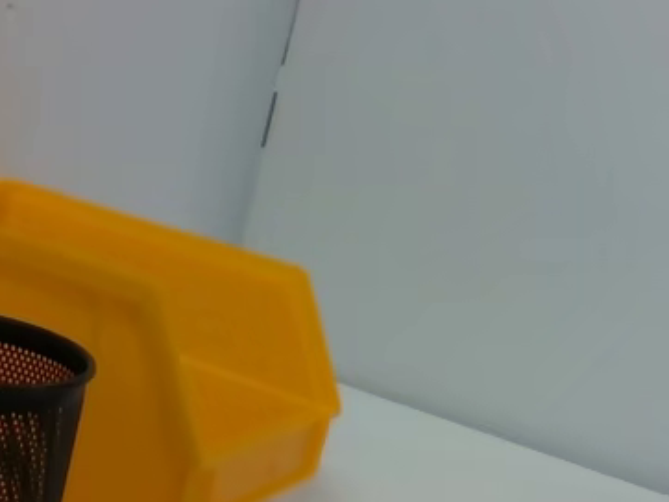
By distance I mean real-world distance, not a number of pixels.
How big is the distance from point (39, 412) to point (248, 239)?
587mm

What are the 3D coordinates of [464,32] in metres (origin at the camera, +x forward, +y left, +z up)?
(0.825, -0.094, 0.158)

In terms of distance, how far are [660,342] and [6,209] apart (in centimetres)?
45.0

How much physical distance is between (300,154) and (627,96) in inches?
9.67

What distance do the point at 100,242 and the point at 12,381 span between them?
207 mm

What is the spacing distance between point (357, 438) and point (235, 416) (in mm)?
199

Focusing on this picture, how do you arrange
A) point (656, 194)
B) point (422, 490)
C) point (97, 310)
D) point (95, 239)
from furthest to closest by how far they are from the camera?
1. point (656, 194)
2. point (422, 490)
3. point (95, 239)
4. point (97, 310)

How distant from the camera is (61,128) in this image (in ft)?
2.097

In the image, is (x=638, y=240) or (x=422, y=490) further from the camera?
(x=638, y=240)

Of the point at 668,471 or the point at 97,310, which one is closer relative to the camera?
the point at 97,310

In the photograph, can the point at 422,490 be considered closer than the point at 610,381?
Yes

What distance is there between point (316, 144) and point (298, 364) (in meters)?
0.366

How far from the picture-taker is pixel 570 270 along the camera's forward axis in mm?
805

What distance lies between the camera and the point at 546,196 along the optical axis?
809 mm

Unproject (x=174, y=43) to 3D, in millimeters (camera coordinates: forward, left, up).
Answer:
(727, 103, 134)

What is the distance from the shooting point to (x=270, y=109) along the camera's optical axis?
0.882 meters

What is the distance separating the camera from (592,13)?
0.792 m

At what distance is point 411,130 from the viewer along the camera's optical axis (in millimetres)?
843

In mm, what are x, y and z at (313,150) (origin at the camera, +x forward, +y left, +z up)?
(872, 17, 78)

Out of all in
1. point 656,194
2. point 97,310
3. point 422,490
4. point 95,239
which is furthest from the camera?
point 656,194

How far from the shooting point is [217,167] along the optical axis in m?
0.830

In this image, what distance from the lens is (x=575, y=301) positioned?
0.804 m

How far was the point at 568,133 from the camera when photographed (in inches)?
31.56
